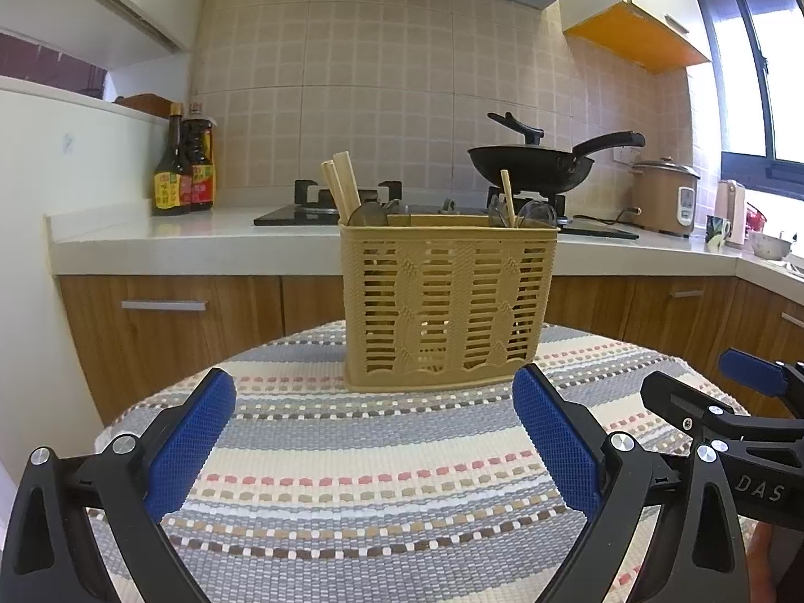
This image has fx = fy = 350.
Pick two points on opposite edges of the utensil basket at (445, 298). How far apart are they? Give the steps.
Real span ≈ 16.1 cm
Edges: (448, 215), (453, 387)
Span in pixels = √((453 − 448)² + (387 − 215)²) = 172 px
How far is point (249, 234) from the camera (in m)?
0.417
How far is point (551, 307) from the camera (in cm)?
49.0
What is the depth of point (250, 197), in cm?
95.4
